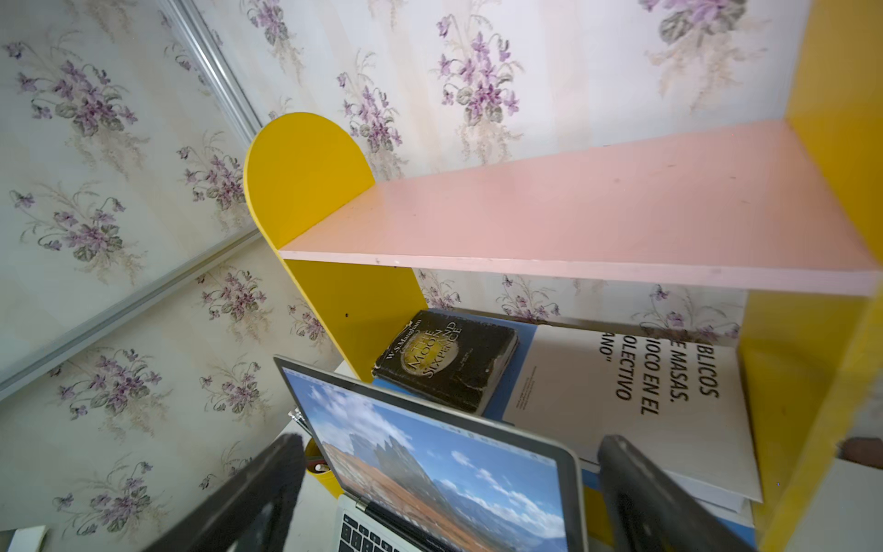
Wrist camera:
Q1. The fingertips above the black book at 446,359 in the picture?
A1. No.

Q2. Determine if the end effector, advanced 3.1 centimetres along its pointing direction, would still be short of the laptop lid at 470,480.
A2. yes

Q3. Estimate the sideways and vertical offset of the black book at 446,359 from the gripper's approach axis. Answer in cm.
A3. The alignment correction needed for the black book at 446,359 in gripper coordinates is 0.2 centimetres to the right and 25.2 centimetres down.

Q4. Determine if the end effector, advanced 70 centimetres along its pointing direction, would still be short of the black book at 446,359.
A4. no

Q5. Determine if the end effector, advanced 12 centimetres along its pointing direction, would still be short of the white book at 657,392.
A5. yes

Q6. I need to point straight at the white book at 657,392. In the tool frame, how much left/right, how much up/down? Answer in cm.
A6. To center the white book at 657,392 on the tool axis, the gripper moves 22.7 centimetres to the right and 16.5 centimetres down.

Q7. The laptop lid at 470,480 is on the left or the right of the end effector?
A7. Right, no doubt.

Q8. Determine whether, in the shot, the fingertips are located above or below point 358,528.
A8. The fingertips appear above point 358,528 in the shot.

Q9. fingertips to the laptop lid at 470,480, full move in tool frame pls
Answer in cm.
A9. Shift 1.8 centimetres to the right, 13.5 centimetres down and 7.5 centimetres forward.

